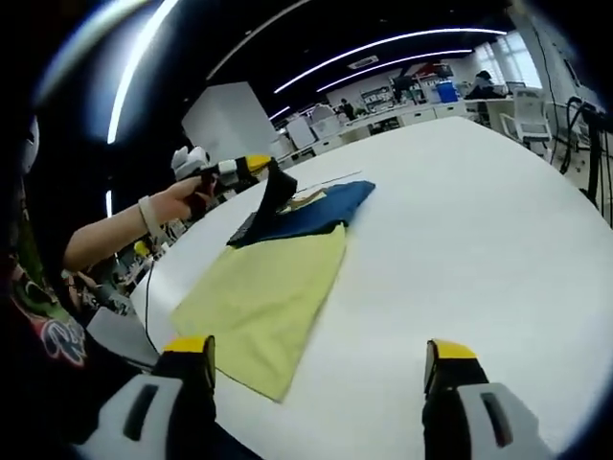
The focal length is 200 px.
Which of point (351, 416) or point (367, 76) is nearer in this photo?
point (351, 416)

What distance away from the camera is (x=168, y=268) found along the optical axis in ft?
2.496

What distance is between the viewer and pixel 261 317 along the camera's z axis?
0.721ft

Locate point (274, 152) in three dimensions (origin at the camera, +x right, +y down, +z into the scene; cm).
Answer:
(-59.6, -129.0, 256.7)

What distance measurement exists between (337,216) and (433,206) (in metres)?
0.143

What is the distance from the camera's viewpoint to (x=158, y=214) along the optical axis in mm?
250

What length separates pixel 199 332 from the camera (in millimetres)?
250

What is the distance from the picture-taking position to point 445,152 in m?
0.361

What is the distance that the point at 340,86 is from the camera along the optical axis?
471.2 cm

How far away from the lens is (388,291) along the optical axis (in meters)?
0.171

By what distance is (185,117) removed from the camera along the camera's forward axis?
7.988 ft

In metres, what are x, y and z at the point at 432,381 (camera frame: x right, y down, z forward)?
(0.053, 0.063, 0.066)

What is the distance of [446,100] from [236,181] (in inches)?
99.74

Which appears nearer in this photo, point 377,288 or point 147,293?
point 377,288

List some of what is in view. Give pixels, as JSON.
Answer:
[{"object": "white table", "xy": [498, 249]}]

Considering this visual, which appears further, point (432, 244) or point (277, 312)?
point (277, 312)

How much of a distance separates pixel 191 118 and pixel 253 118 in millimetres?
1126

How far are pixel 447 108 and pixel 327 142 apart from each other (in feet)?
4.894
